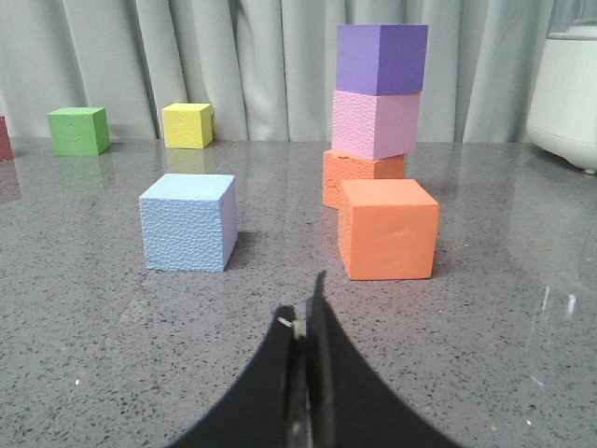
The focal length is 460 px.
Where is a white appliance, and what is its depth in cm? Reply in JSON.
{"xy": [564, 93], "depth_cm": 59.4}
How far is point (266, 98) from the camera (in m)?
0.75
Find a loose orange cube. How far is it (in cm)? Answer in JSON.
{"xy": [389, 229], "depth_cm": 32.9}
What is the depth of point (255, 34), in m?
0.72
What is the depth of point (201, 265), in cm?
35.4
